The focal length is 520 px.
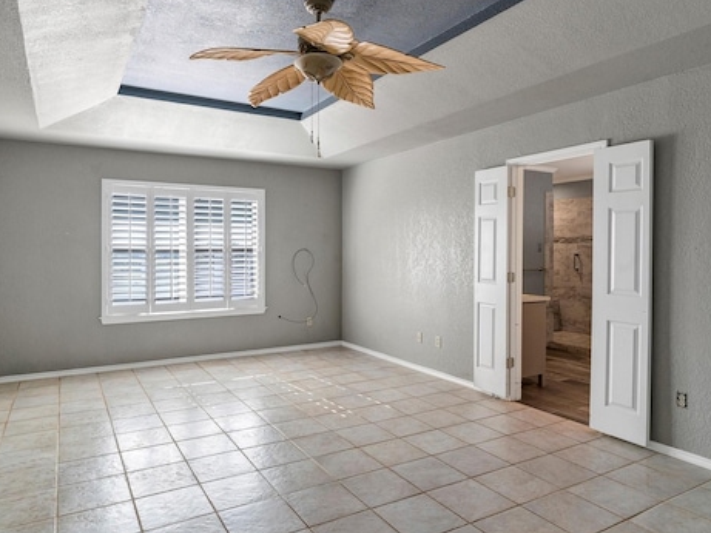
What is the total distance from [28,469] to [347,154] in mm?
4350

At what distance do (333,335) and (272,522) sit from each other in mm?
4646

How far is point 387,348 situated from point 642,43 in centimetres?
418

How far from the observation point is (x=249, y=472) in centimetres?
313

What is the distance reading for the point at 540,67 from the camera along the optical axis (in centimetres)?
341

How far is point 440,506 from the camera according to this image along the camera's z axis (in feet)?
9.05

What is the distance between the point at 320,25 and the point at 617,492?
9.58 ft

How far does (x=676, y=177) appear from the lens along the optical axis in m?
3.40

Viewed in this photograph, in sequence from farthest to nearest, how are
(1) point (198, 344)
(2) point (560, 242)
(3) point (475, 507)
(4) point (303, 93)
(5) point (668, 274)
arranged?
(2) point (560, 242) → (1) point (198, 344) → (4) point (303, 93) → (5) point (668, 274) → (3) point (475, 507)

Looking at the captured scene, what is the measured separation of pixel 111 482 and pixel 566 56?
147 inches

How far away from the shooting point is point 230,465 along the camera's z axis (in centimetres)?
321

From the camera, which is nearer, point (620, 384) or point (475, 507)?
point (475, 507)

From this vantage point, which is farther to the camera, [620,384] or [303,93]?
[303,93]

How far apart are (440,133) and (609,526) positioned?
353cm

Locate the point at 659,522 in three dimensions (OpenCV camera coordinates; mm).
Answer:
(1486, 1258, 2630)

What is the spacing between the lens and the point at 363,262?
265 inches

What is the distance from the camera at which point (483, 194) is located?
481cm

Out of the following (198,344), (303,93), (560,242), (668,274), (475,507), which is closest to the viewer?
(475,507)

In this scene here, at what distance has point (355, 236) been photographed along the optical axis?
6.86 metres

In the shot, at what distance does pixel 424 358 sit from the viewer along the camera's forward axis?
18.6ft

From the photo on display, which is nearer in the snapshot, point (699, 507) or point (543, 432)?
point (699, 507)

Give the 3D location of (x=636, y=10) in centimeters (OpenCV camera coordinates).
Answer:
(147, -135, 276)

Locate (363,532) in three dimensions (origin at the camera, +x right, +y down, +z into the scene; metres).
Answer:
(0.03, 1.26, 2.50)
